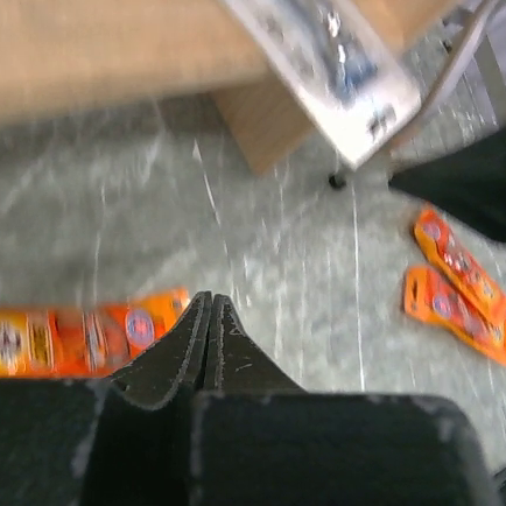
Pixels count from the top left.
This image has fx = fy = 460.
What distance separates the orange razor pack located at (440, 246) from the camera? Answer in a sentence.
From where the picture was taken, the orange razor pack located at (440, 246) is about 58.7 centimetres away.
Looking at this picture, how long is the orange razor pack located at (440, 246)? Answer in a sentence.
Based on the photo, the length of the orange razor pack located at (440, 246) is estimated at 17.1 centimetres.
